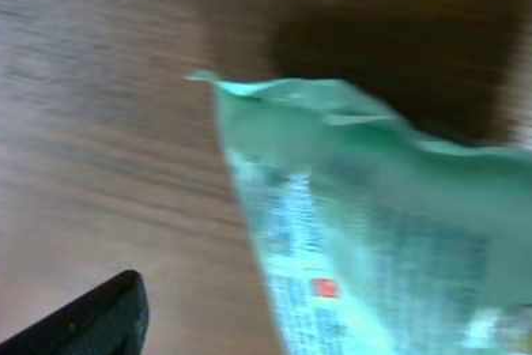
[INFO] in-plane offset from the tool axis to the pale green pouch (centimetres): 1.9 to the right / 2.3 up
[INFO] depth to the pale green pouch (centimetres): 7.5
